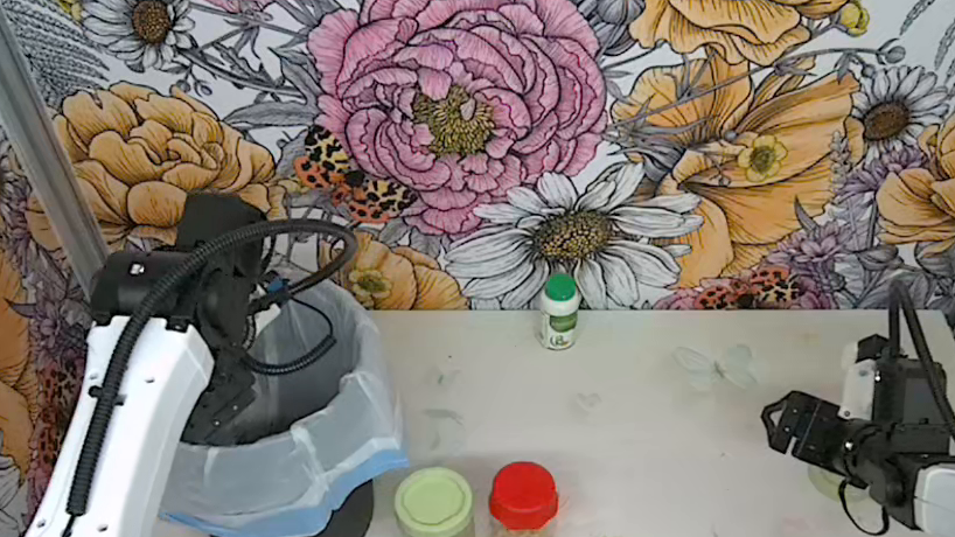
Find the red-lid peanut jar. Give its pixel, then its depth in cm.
(523, 494), 92.8 cm
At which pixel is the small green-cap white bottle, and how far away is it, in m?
(560, 295), 1.133 m
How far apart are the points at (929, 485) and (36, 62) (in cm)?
100.8
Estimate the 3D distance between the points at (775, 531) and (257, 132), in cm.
76.8
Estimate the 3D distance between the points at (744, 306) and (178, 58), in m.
0.80
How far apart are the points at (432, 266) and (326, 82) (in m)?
0.29
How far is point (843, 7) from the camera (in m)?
0.94
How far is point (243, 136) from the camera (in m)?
1.05
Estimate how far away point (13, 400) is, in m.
1.01
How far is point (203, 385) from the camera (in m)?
0.57
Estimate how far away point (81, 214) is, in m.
1.11
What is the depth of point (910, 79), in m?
1.01
